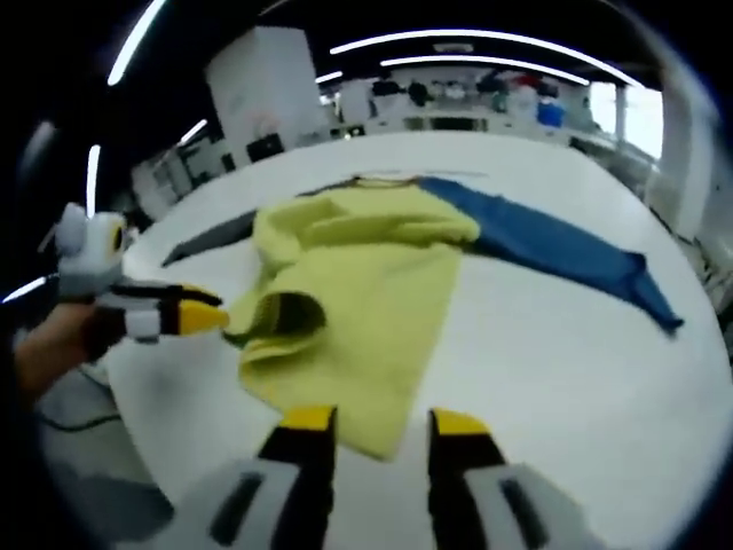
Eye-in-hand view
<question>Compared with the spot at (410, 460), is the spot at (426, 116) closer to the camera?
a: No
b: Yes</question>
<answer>a</answer>
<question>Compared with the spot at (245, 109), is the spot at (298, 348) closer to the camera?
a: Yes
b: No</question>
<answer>a</answer>
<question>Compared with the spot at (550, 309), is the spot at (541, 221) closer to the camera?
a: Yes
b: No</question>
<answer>b</answer>
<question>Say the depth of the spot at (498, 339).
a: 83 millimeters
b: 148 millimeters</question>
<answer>b</answer>
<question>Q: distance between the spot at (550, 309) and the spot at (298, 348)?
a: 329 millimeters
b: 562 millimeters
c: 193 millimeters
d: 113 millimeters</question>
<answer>c</answer>
